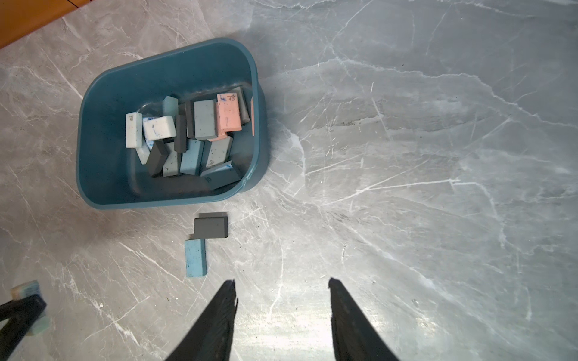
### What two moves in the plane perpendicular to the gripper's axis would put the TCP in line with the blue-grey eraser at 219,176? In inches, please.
In gripper coordinates, pointing the fingers straight at the blue-grey eraser at 219,176 calls for a shift of 3.2 inches left and 1.0 inches down.

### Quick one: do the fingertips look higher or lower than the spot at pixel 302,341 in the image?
In the image, the fingertips appear higher than the spot at pixel 302,341.

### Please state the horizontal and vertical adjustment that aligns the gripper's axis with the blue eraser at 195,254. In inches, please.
To line the gripper up with the blue eraser at 195,254 in its own frame, it should move 4.5 inches left and 4.5 inches down.

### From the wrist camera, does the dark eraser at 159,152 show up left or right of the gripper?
Left.

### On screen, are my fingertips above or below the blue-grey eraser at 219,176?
In the camera image, the fingertips are below the blue-grey eraser at 219,176.

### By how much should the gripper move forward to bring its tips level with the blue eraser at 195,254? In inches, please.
Roughly 5.0 inches ahead of the tips.

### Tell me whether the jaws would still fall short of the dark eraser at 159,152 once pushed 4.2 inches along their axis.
Yes

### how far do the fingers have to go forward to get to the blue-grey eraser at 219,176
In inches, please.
Something like 6.4 inches.

